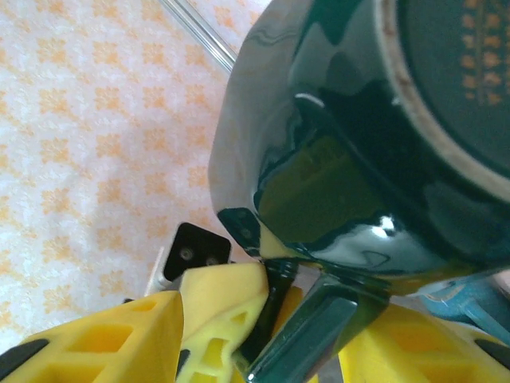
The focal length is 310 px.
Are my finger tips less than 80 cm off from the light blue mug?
yes
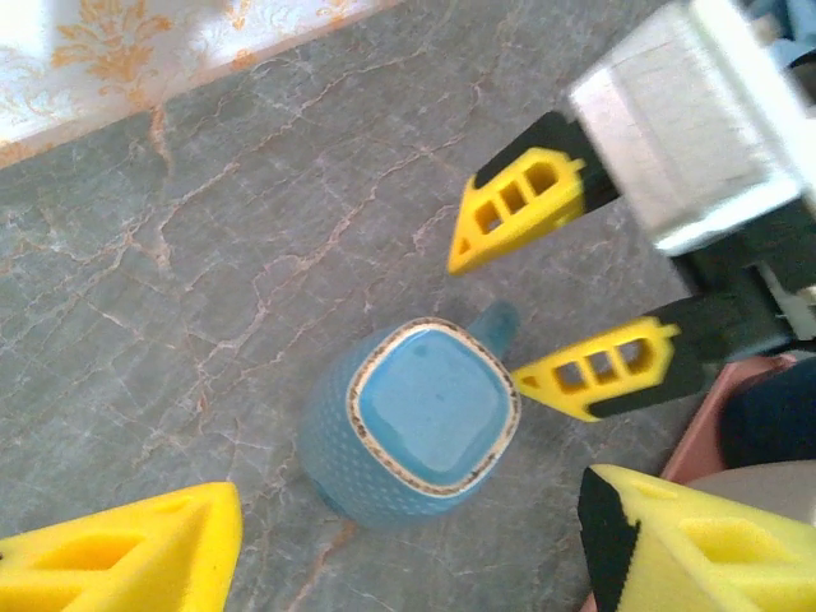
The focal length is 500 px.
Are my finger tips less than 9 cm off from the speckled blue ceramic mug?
yes
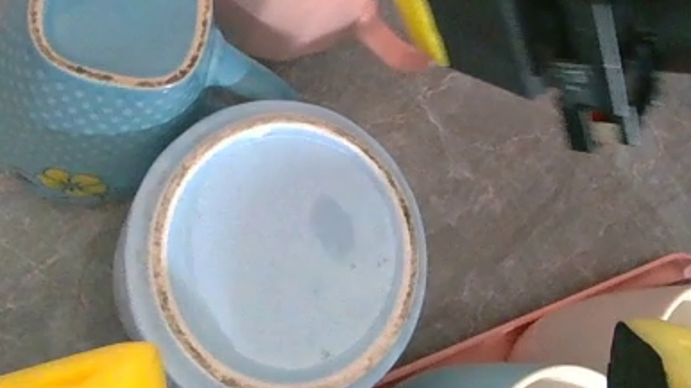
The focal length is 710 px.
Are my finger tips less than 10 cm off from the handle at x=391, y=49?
no
